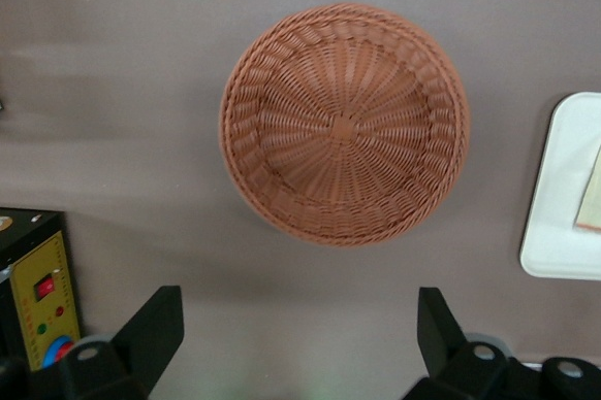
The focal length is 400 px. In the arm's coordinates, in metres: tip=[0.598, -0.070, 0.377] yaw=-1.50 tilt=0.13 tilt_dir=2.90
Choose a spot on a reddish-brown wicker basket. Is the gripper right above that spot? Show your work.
Reddish-brown wicker basket: pixel (344, 125)
Spot straight below the gripper: (333, 123)
Error right in the picture ≈ 0.014 m
Error up in the picture ≈ -0.003 m
Picture right, in the arm's axes = (cos(yaw), sin(yaw)) = (cos(-1.50), sin(-1.50)) = (0.071, -0.997)
Picture up, in the arm's axes = (-sin(yaw), cos(yaw)) = (0.997, 0.071)
Move = error right × picture right + error up × picture up = 0.014 × (0.071, -0.997) + (-0.003) × (0.997, 0.071) = (-0.002, -0.014) m
Goal = tip + move = (0.598, -0.070) + (-0.002, -0.014) = (0.596, -0.084) m
Distance to move = √((-0.002)² + (-0.014)²) = 0.014 m
Lined up (within 0.02 m)? 0.014 < 0.02, so yes
